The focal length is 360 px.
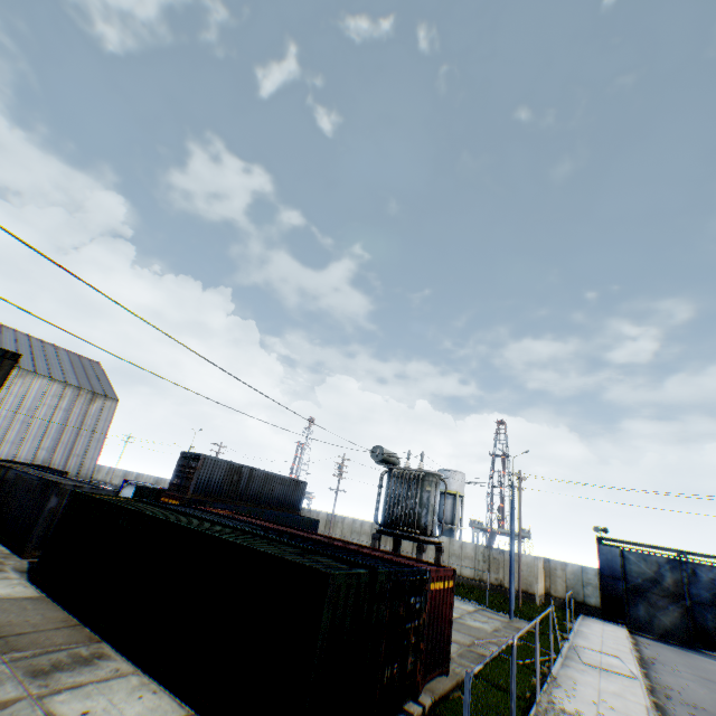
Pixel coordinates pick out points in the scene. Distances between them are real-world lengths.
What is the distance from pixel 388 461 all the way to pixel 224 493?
15.4 metres

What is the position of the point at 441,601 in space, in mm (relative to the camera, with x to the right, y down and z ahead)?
(2665, 7779, 11445)

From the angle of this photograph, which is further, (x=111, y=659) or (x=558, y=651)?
(x=558, y=651)

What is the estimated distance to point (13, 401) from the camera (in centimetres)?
3562

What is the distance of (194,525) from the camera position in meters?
11.0

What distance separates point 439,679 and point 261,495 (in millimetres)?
21794

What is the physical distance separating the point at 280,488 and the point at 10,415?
28.0m

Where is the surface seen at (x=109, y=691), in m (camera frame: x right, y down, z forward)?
(-5.00, 6.71, 7.20)

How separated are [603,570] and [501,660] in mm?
22733

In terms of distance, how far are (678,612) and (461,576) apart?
15.7m

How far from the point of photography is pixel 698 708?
13.5 meters

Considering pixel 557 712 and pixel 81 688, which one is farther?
pixel 557 712

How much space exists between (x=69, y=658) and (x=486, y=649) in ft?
47.9

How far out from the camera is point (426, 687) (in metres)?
10.2

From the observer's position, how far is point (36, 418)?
36.8 metres

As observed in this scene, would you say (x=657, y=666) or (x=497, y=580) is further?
(x=497, y=580)

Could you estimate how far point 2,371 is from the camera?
7836 mm

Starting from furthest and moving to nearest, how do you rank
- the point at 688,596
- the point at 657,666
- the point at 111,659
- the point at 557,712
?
the point at 688,596 > the point at 657,666 > the point at 557,712 > the point at 111,659

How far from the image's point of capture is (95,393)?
42.2 m

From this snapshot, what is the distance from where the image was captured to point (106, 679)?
7.59 m

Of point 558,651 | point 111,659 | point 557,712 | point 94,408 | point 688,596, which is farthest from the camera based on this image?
point 94,408

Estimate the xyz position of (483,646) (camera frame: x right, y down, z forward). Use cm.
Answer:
(533, 1220, 1516)

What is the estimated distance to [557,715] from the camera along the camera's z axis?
9.94 meters
